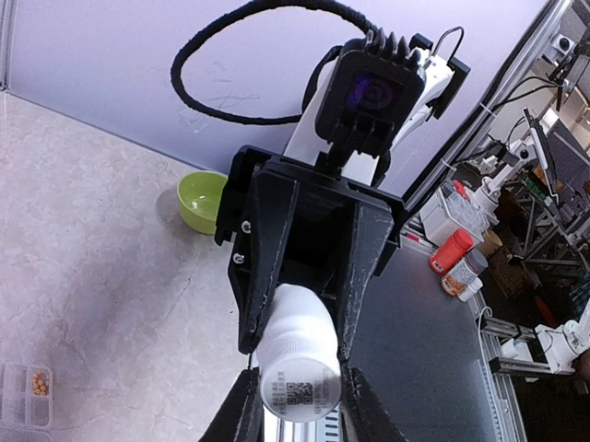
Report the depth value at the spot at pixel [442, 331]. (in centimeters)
56.3 centimeters
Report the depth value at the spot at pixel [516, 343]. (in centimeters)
65.6 centimeters
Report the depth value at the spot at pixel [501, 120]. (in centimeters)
59.7 centimeters
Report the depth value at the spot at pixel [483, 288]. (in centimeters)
248.0 centimeters
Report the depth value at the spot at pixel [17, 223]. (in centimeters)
32.5 centimeters
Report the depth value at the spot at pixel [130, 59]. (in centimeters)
52.5 centimeters
